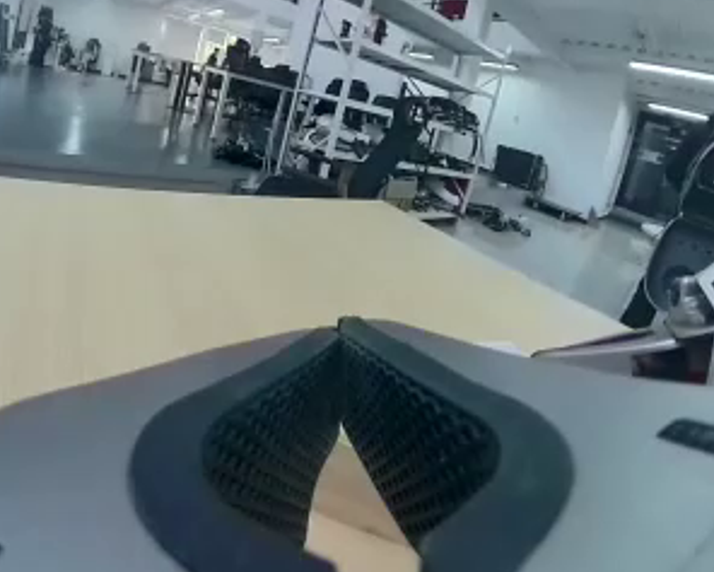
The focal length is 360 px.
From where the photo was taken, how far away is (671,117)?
4498 millimetres

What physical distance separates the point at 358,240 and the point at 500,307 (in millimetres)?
298

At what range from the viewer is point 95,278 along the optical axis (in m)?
0.37

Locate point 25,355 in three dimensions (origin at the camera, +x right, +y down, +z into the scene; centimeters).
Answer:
(-27.2, 8.2, 25.5)

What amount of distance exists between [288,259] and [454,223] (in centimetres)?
331.7

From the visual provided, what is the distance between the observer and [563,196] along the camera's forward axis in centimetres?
519.7

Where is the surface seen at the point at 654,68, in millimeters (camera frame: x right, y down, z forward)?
(3930, -2389, 3386)

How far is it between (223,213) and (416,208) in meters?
2.66

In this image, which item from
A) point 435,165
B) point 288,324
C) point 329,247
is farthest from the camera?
point 435,165

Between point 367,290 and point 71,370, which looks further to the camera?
point 367,290

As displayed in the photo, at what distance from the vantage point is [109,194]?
0.55 m

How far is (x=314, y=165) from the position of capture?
1.93m

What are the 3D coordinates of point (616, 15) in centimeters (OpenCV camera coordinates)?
(305.8, -272.9, 285.6)

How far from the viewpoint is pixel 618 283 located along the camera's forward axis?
10.800 feet

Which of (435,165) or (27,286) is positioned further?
(435,165)

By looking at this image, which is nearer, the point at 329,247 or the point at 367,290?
the point at 367,290

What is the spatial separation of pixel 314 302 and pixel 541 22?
5.16m

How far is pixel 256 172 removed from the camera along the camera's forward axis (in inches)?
100.27

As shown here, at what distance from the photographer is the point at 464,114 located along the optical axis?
2.93 metres

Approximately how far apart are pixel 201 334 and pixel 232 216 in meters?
0.34

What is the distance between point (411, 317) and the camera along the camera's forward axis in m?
0.54

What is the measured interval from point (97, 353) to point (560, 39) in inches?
236.57

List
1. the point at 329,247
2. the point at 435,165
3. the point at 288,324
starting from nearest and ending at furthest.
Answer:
the point at 288,324
the point at 329,247
the point at 435,165
